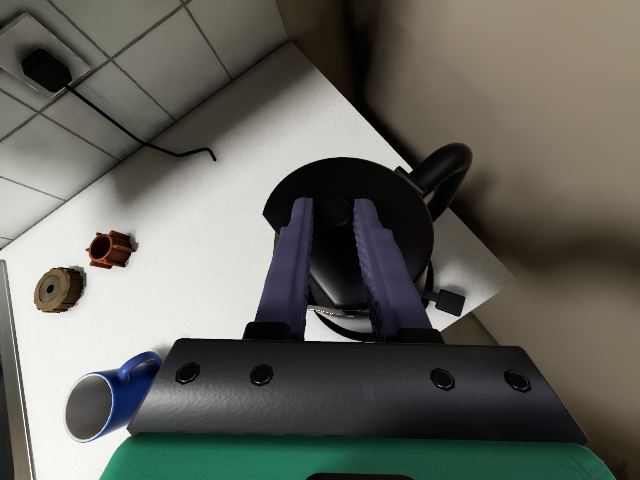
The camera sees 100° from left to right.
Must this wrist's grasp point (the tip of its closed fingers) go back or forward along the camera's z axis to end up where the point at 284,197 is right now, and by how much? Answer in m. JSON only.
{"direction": "forward", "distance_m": 0.021}

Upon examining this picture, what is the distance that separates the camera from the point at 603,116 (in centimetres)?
29.6

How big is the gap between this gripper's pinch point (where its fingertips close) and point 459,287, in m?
0.286

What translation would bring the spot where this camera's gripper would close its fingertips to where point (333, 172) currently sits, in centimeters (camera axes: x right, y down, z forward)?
(0.2, -3.1, 3.0)

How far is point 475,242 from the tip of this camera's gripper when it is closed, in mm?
302

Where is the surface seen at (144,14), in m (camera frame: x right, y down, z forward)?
(-0.275, -0.354, 0.424)

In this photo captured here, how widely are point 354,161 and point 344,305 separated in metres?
0.109

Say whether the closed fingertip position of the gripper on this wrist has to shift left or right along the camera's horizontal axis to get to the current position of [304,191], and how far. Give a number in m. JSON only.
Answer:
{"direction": "left", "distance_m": 0.019}

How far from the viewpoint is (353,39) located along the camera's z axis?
65.4 cm

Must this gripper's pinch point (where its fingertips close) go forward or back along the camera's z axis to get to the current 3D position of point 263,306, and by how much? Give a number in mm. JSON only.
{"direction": "back", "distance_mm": 82}

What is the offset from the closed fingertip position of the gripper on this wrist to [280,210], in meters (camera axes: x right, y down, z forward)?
(-0.035, -0.002, 0.016)

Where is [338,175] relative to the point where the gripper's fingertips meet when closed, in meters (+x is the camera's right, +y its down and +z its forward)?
(0.005, -0.028, 0.028)

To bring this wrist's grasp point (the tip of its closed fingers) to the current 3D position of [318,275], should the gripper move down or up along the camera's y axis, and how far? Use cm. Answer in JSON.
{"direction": "down", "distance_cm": 4.0}

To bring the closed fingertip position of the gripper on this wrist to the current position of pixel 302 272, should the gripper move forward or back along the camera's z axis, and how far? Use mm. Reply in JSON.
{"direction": "back", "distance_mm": 66}

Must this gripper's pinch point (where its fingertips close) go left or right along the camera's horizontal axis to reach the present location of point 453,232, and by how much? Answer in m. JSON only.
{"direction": "right", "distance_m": 0.186}

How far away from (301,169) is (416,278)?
0.112 m

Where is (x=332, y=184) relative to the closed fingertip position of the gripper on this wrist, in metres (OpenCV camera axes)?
(0.001, -0.021, 0.023)

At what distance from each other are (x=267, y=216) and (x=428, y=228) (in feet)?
0.356

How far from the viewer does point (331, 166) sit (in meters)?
0.200

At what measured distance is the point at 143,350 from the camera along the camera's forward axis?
0.454 m
